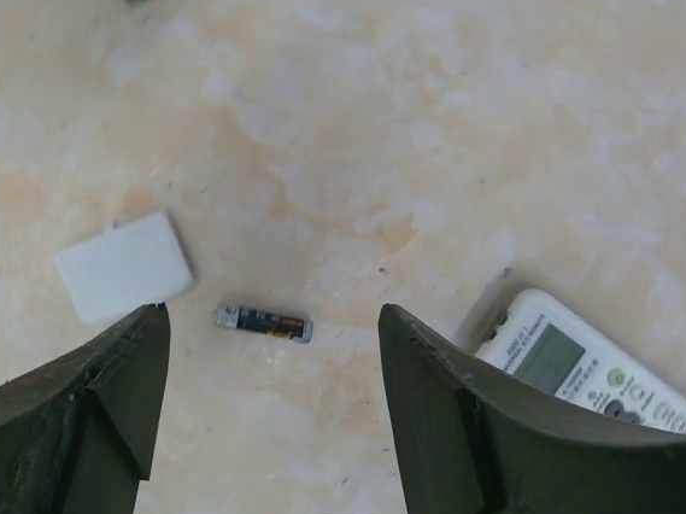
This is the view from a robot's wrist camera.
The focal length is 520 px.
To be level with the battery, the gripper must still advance 38 millimetres.
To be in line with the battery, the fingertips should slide 6 millimetres to the left.
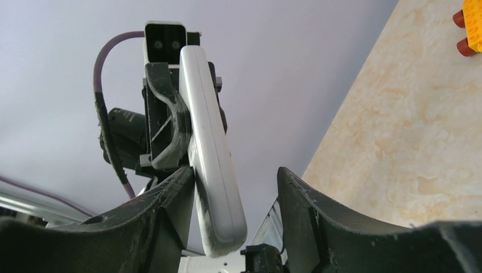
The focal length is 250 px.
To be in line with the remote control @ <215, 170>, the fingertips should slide 9 millimetres to the left.
